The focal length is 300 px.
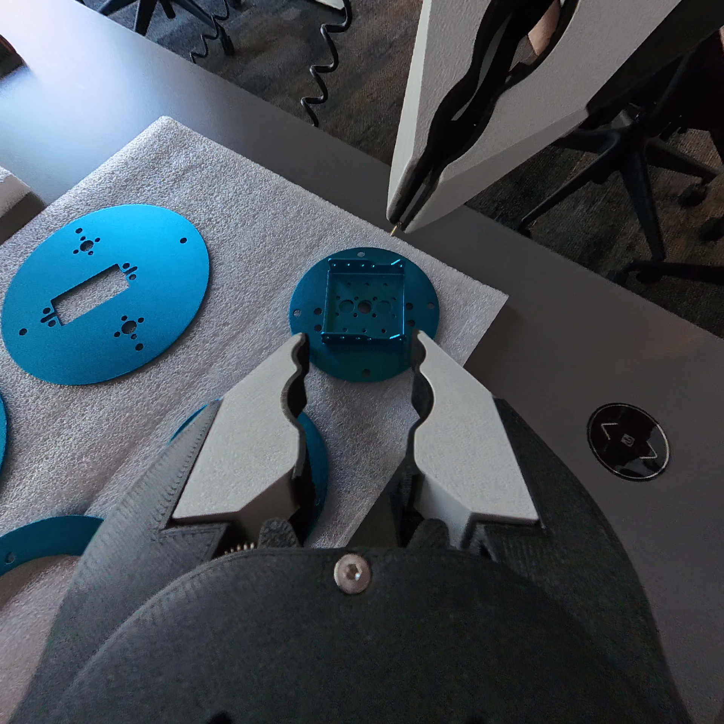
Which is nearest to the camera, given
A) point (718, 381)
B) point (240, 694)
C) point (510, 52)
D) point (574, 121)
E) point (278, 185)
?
point (240, 694)

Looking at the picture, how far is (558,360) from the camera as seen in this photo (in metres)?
0.154

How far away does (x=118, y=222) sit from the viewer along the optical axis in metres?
0.191

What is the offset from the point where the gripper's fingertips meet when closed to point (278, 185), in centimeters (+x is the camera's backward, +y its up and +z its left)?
(-4.5, 10.0, 5.4)

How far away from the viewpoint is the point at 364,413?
0.147 metres

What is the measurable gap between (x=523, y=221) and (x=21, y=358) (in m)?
1.150

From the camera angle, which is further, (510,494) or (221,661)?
(510,494)

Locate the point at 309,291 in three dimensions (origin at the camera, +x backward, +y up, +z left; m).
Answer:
(-0.167, 0.039, 0.029)

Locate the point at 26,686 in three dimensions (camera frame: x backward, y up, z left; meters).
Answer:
(-0.119, -0.127, 0.131)

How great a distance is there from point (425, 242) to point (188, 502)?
0.171 metres

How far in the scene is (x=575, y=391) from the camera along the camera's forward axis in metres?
0.148

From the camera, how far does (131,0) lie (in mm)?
1409

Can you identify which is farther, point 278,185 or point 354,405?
point 278,185

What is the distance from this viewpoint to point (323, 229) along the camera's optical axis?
18.4 cm

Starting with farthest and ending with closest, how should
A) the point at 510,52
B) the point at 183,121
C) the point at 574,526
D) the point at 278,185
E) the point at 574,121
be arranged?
1. the point at 183,121
2. the point at 278,185
3. the point at 510,52
4. the point at 574,121
5. the point at 574,526

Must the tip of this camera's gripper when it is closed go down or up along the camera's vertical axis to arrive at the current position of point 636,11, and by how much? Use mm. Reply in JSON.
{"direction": "up", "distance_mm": 77}

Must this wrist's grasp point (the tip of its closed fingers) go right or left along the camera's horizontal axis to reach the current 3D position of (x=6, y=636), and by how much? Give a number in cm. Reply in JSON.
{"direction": "left", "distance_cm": 14.4}

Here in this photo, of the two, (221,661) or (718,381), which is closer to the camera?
(221,661)

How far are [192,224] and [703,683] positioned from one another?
0.318 m

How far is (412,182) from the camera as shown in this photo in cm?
11.3

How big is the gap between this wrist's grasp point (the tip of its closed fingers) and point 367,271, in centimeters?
3.8

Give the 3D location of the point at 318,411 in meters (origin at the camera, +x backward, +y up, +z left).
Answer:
(-0.148, -0.024, 0.021)

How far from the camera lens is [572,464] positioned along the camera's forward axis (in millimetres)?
138

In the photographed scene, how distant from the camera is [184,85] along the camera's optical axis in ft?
0.799

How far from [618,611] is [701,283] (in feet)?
4.475

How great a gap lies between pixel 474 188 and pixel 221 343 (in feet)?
0.452

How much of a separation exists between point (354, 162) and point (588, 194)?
4.121 feet
